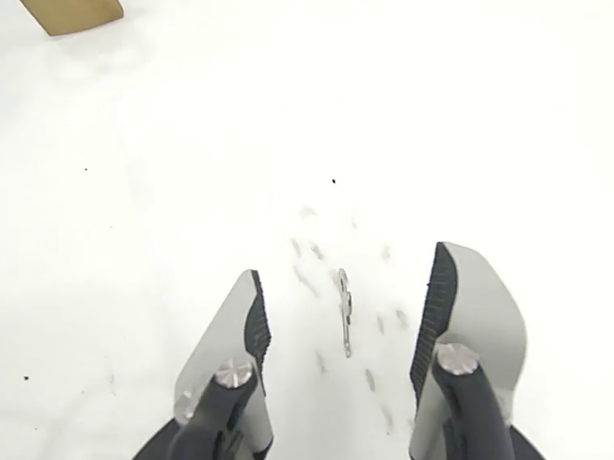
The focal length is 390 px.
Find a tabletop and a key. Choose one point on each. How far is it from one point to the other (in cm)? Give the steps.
Tabletop: at (530, 107), depth ≈ 18.9 cm
Key: at (345, 310), depth ≈ 16.6 cm
Gap across the image ≈ 13.5 cm
Depth gap = 18.9 − 16.6 = 2.3 cm
Total distance = √(gap across the image² + depth gap²) = √(13.5² + 2.3²) = 13.7 cm
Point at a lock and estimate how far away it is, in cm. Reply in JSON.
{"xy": [68, 3], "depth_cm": 20.0}
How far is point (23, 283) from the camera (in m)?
0.180
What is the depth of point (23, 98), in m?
0.207
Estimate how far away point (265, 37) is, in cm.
20.7
